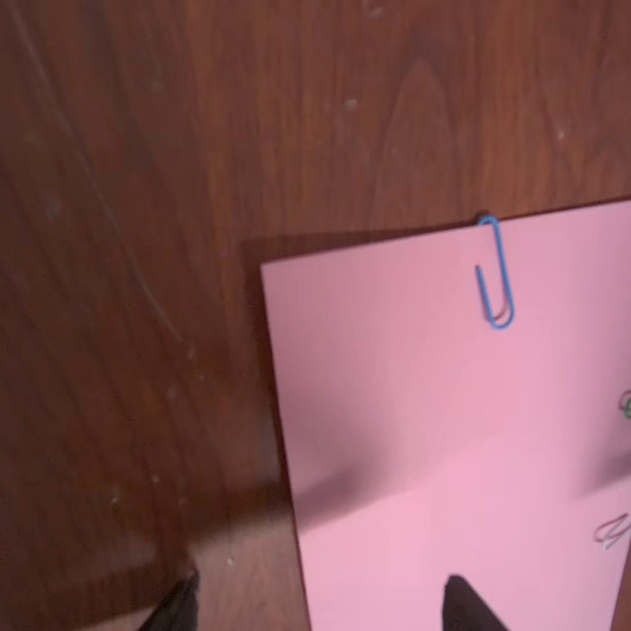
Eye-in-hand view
<question>To get the pink document near 468,454 farther from the gripper, should someone slide it left or right in the camera image?
A. left
B. right</question>
<answer>B. right</answer>
<question>If I crop the image to keep only what lies right of the gripper, will the blue clip near 488,219 still be in the crop?
A. yes
B. no</question>
<answer>A. yes</answer>
<question>If every pixel's x were replaced by width minus x, which side would the pink document near 468,454 land on, right or left?
A. left
B. right</question>
<answer>A. left</answer>
